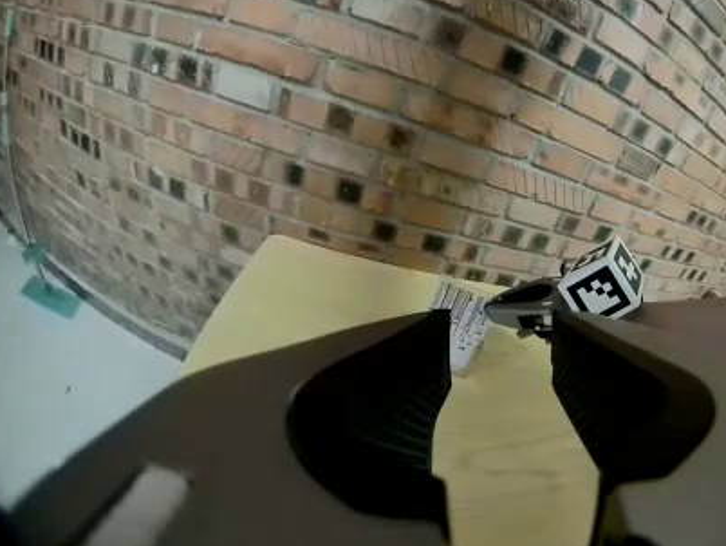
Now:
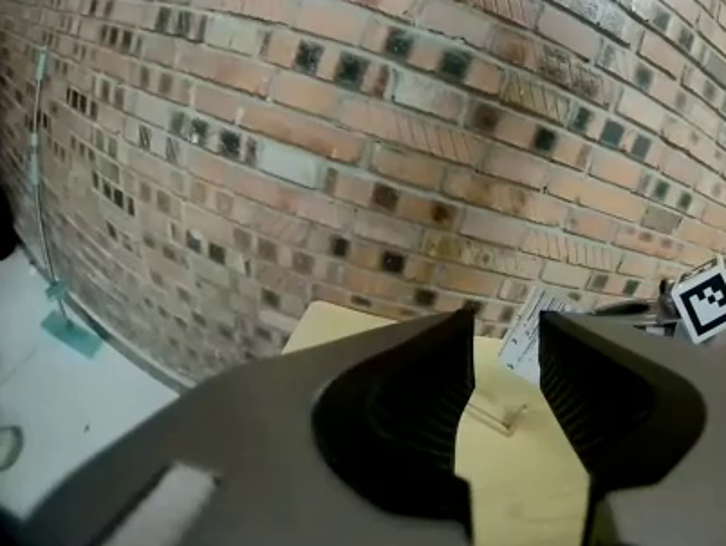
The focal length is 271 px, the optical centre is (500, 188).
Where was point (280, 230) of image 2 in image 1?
[236, 158]
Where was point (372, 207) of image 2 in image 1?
[327, 129]
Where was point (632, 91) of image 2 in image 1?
[614, 18]
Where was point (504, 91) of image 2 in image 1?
[470, 5]
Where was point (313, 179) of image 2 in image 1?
[267, 101]
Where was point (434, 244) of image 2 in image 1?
[392, 173]
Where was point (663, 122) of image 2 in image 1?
[646, 56]
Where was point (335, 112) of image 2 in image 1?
[290, 28]
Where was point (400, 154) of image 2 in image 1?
[355, 71]
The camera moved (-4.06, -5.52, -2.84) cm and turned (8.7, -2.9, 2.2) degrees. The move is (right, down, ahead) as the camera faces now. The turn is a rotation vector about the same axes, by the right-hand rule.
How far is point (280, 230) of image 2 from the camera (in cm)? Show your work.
In image 1: (236, 158)
Lens distortion: too large to triangulate
Depth by eye ≈ 42.1 cm
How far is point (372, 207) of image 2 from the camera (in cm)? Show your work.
In image 1: (327, 129)
Lens distortion: too large to triangulate
Depth by eye ≈ 44.3 cm
